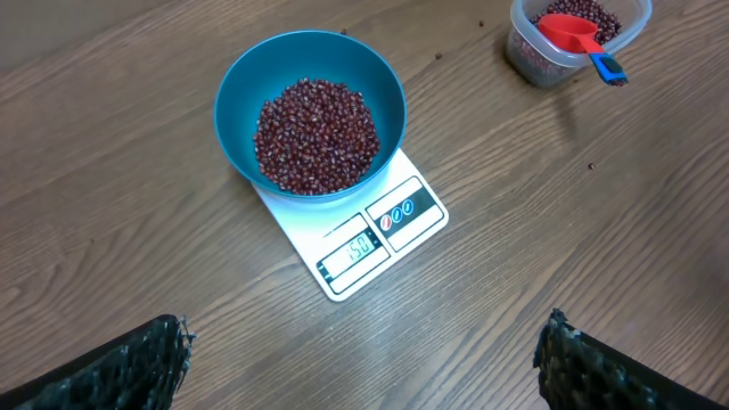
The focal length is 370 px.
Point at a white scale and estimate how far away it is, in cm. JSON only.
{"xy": [353, 234], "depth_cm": 37.5}
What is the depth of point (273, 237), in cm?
38.9
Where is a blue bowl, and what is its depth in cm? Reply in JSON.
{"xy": [317, 55], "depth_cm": 36.8}
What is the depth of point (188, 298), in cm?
36.4
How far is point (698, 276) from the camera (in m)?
0.41
